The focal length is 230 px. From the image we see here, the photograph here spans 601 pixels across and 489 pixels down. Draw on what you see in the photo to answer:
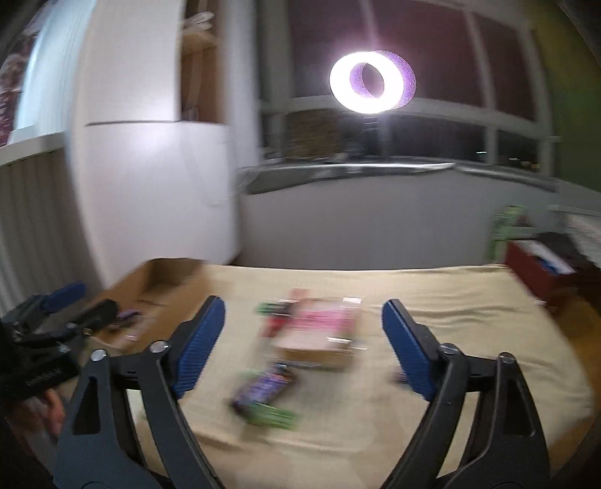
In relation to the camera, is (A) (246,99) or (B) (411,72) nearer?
(A) (246,99)

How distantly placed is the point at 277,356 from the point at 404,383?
0.165 m

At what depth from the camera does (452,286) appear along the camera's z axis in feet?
1.202

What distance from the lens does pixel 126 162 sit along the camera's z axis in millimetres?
380

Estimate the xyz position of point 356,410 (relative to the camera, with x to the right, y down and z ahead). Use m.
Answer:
(0.058, 0.180, 0.188)

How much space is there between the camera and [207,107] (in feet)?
2.535

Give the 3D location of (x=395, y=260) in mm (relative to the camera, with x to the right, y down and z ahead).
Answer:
(379, 91, 878)

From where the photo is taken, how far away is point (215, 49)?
0.670 meters

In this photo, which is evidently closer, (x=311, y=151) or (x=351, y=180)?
(x=351, y=180)

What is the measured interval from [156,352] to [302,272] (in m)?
0.422

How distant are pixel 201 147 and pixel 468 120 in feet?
5.581

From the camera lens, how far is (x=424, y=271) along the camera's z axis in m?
0.430

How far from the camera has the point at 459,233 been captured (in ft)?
2.569

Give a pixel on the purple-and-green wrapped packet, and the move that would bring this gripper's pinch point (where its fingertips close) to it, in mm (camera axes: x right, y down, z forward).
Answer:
(265, 398), offset (-39, 130, 66)

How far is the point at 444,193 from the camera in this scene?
29.30 inches

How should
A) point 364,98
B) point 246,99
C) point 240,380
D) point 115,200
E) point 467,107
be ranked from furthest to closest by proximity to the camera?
point 467,107, point 246,99, point 364,98, point 115,200, point 240,380

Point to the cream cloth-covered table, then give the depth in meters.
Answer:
(432, 312), 0.314 meters

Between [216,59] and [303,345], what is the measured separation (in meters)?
1.023

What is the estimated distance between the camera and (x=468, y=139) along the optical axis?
4.057ft
